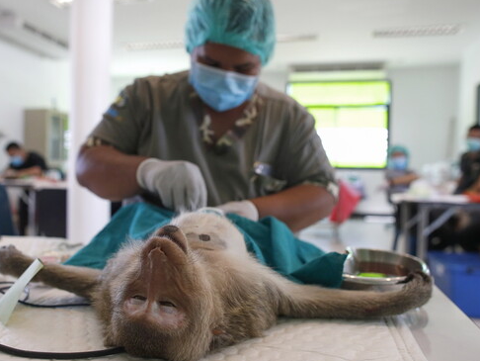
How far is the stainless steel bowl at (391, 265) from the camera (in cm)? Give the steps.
Edge pixels: (343, 269), (429, 269)
True span ≈ 20.7 cm
Span in the image = 429 − 343 = 86 px
Focal length ≈ 410 px
Depth = focal length × true span ÷ span in the image = 410 × 20.7 ÷ 86 = 98.7 cm
